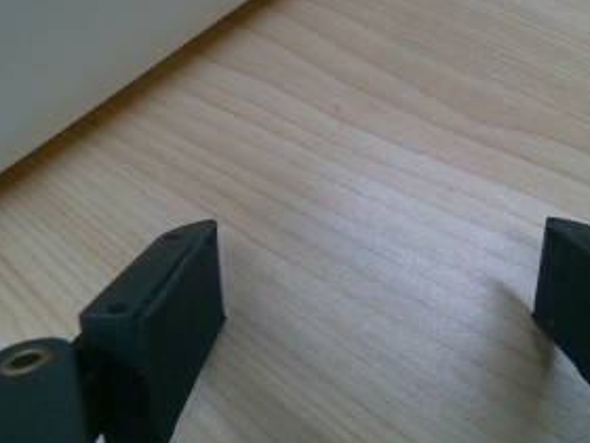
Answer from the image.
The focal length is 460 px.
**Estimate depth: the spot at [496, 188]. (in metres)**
0.121

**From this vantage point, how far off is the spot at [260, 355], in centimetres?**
10.3

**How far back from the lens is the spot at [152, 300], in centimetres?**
6.7

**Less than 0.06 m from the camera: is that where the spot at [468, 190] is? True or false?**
False

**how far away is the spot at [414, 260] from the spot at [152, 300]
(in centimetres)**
6.7

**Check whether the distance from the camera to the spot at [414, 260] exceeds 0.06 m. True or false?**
True

